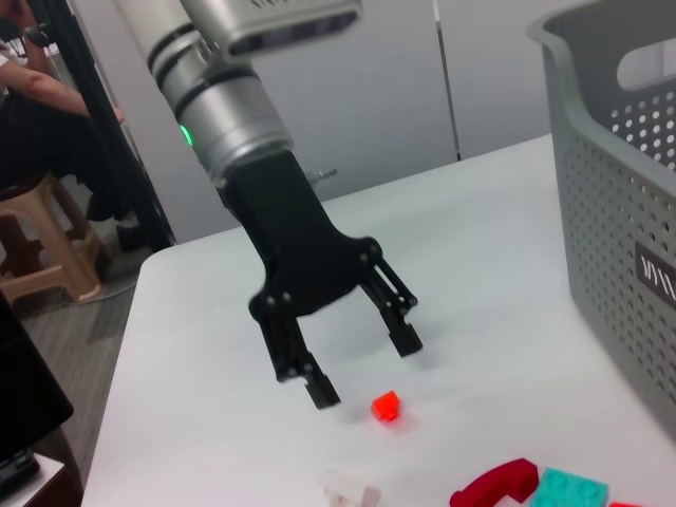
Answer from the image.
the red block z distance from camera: 39.7cm
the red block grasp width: 1.9cm
